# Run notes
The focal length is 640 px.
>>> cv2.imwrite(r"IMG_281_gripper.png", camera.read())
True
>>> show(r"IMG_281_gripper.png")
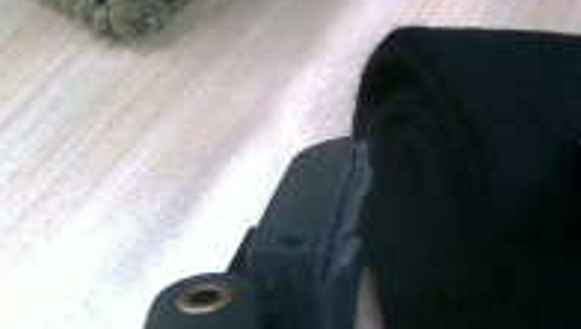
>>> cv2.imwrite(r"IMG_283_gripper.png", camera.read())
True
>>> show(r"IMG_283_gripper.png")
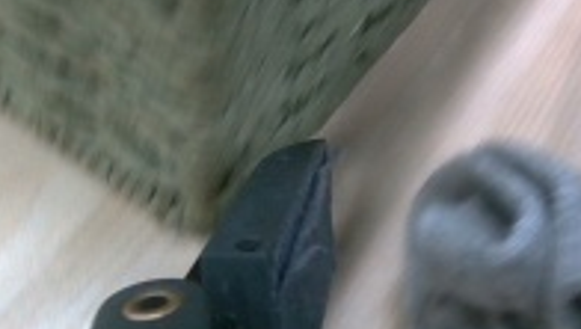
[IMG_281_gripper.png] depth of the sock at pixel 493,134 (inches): 4
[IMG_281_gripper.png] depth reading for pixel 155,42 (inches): 5
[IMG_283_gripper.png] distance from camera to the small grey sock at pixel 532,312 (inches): 3
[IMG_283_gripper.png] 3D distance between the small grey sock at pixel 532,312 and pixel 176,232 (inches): 3
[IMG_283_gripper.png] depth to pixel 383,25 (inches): 6
